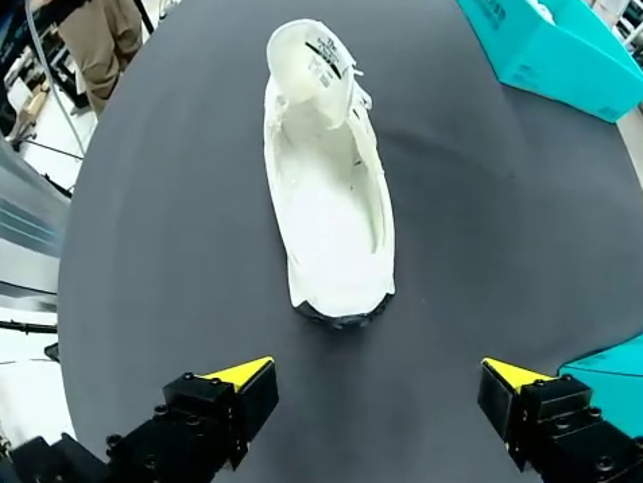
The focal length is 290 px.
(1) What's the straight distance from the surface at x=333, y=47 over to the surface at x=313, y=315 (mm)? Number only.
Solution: 203
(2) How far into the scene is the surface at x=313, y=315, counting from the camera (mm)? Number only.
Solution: 240
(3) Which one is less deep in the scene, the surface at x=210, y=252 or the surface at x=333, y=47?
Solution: surface at x=333, y=47
